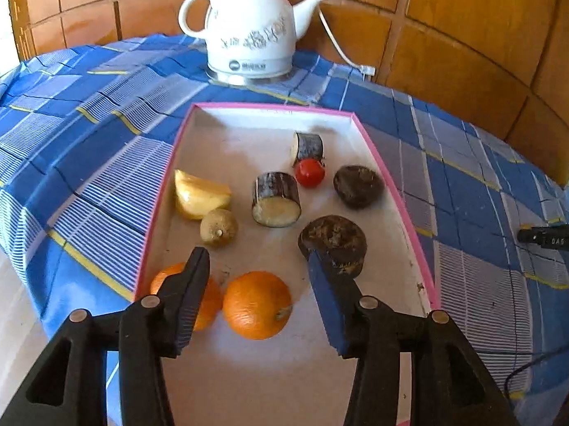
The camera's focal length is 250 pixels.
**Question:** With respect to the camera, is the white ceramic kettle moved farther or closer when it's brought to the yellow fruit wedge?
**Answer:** closer

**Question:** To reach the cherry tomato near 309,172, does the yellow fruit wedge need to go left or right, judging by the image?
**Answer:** right

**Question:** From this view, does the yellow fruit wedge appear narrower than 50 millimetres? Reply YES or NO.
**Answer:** YES

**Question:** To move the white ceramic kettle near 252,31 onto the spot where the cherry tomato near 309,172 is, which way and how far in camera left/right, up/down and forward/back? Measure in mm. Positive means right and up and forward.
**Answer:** [53, -213, -102]

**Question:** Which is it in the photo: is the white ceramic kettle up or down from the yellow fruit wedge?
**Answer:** up

